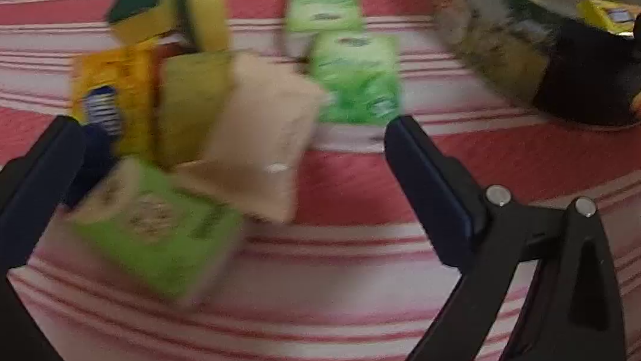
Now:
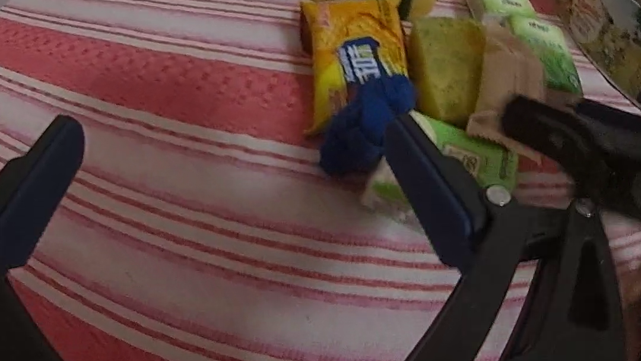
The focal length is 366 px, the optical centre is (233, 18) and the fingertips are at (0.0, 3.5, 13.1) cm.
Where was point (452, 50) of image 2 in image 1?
[198, 90]
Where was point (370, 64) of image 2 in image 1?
[106, 112]
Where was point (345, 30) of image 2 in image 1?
[90, 81]
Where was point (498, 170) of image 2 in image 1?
[200, 225]
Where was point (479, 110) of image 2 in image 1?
[199, 157]
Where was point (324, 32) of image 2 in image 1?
[76, 84]
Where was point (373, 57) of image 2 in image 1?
[108, 105]
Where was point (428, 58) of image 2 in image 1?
[167, 101]
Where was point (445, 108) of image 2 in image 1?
[173, 155]
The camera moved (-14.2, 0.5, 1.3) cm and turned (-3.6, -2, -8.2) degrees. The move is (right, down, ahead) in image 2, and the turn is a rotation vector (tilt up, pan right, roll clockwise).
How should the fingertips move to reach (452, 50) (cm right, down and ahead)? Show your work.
In image 1: (198, 90)
Lens distortion: too large to triangulate
Depth by eye ≈ 18.3 cm
Right of the camera ≈ 12.6 cm
Down from the camera ≈ 1.8 cm
From the fingertips = (right, down, depth) − fingertips = (12.6, 1.8, 18.3) − (0.0, 3.5, 13.1) = (12.6, -1.7, 5.2) cm
Would the fingertips close on that exact spot? no
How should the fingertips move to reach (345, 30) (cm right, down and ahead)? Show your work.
In image 1: (90, 81)
Lens distortion: small
Without the rotation = (90, 81) rotated by (3.6, 2, 8.2) degrees = (100, 37)
Parallax in x = 100 − 345 = -245 px
Pixels from centre = 100 − 233 = -133 px
Depth = (focal length × move right − pixels from centre × move ahead) / parallax = (366 × (-14.2) − (-133) × 1.3) / (-245) = (-5197.2 − (-172.9)) / (-245) = -5024.3 / (-245) = 20.5 cm
Right of the camera ≈ 6.5 cm
Down from the camera ≈ 0.7 cm
From the fingertips = (right, down, depth) − fingertips = (6.5, 0.7, 20.5) − (0.0, 3.5, 13.1) = (6.5, -2.8, 7.4) cm
Would the fingertips close on that exact spot? no
